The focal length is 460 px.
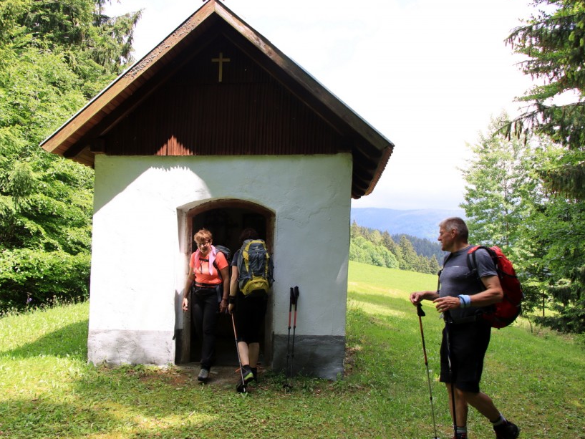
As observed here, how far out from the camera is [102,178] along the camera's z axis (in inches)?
268

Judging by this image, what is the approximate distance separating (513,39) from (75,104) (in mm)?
15061

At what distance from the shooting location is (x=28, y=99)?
47.0ft

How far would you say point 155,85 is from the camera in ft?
22.5

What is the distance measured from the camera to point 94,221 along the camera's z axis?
6.75m

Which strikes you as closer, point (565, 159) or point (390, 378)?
point (390, 378)

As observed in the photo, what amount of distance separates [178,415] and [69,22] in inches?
803

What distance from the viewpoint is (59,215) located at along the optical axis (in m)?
14.4

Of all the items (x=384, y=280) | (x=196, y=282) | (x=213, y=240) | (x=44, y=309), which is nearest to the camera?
(x=196, y=282)

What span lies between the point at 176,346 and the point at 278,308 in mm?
1674

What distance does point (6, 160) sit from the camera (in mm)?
12313

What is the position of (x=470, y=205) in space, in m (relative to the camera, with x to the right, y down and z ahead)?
(12.15, -0.94, 31.87)

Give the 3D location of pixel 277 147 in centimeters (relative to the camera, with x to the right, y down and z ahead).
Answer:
(-22, -106, 673)

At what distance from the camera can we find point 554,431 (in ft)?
17.2

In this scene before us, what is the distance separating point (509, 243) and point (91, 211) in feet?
83.1

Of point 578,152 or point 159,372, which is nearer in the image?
point 159,372

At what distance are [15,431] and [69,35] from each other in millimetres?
20548

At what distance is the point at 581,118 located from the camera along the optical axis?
519 centimetres

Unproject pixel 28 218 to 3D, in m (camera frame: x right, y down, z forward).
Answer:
(-8.01, -0.05, 13.70)

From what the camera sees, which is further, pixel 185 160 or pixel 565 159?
pixel 565 159

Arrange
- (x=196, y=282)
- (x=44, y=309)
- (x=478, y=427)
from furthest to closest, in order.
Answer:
(x=44, y=309), (x=196, y=282), (x=478, y=427)

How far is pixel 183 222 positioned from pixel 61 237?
9.42m

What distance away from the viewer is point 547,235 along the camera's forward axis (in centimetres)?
874
